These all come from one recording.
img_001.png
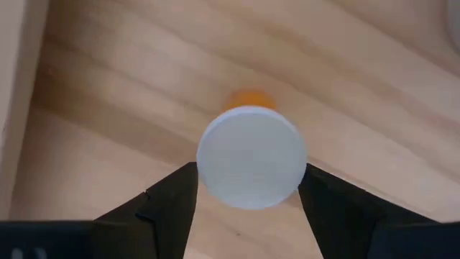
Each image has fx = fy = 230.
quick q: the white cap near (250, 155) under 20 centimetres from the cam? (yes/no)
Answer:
yes
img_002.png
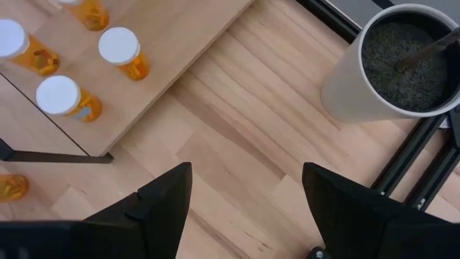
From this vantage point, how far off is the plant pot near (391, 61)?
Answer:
About 27.9 centimetres.
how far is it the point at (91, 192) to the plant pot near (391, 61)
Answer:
Best guess: 44.8 centimetres.
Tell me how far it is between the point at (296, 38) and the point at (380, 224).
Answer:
Around 40.2 centimetres.
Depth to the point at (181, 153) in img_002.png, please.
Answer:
The depth is 36.8 centimetres.
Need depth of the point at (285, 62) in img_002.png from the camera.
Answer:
That's 39.9 centimetres.
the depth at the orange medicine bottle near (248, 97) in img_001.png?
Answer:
Approximately 15.4 centimetres.
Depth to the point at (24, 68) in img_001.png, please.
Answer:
Maybe 11.6 centimetres.
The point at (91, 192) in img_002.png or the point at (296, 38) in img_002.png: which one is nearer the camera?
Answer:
The point at (91, 192) in img_002.png is closer to the camera.
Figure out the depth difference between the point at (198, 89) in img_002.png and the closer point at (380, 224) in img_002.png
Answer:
Just about 32.4 centimetres.
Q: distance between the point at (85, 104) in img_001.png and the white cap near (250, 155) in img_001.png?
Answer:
Close to 13.4 centimetres.
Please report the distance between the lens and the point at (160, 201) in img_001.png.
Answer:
It's about 6.7 centimetres away.
